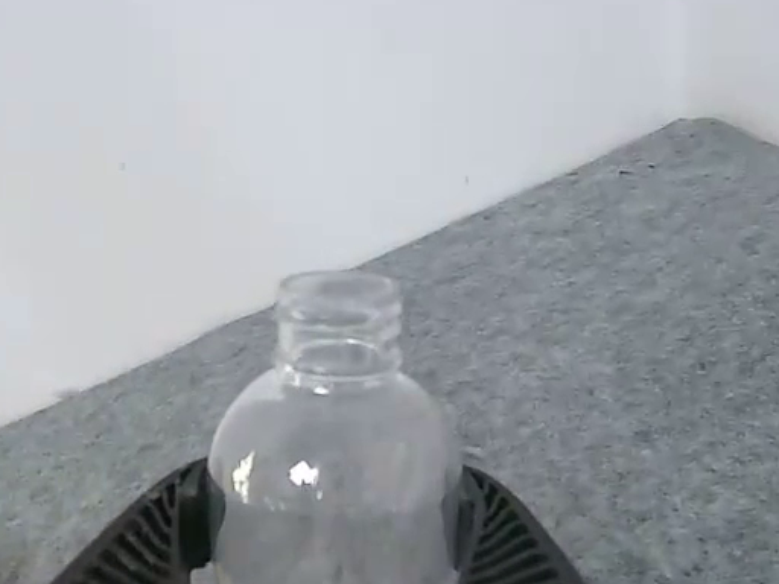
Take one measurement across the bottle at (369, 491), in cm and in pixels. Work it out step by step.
Physical size ≈ 4.2 cm
Edges: (213, 491), (455, 491)
Apparent size = 455 − 213 = 242 px
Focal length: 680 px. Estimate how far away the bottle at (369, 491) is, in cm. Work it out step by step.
Distance from the camera = focal length × physical size / apparent size = 680 × 4.2 / 242 = 11.8 cm
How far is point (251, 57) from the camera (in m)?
0.435
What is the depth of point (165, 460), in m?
0.397
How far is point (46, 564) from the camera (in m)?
0.354
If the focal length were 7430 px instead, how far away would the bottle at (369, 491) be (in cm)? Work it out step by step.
Distance from the camera = focal length × physical size / apparent size = 7430 × 4.2 / 242 = 129.0 cm
